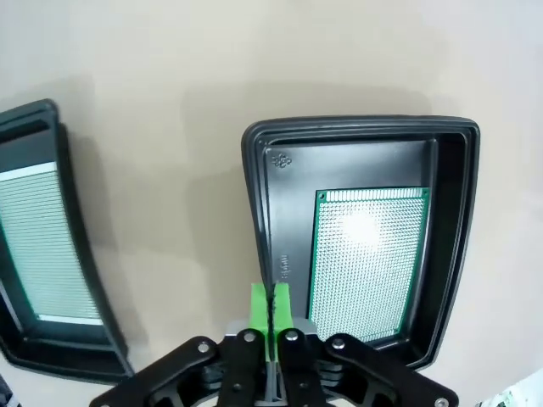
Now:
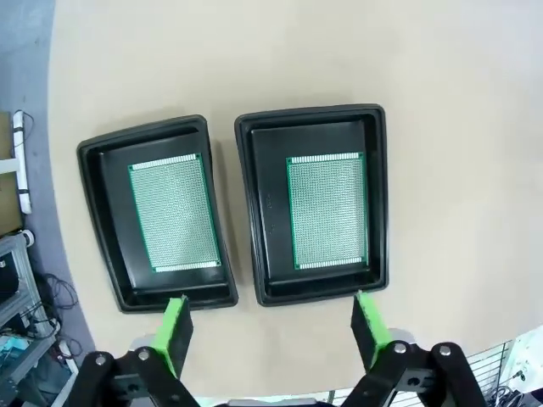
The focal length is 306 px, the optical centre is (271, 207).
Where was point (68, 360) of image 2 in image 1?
hidden
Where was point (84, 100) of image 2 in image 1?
out of view
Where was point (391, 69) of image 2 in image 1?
[400, 29]
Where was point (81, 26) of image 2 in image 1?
out of view
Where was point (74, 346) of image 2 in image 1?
hidden
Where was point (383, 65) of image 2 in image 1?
[386, 21]
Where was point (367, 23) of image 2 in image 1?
out of view
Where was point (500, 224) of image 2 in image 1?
[521, 271]
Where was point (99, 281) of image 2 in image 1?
out of view
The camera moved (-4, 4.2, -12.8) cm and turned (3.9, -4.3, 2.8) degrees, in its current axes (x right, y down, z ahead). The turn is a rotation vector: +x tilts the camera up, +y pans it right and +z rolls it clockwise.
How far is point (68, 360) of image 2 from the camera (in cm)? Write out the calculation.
Same point in image 1: hidden, so can't triangulate
Depth ≈ 135.2 cm
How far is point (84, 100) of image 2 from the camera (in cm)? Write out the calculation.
Same point in image 1: out of view, so can't triangulate
Depth ≈ 27.7 cm
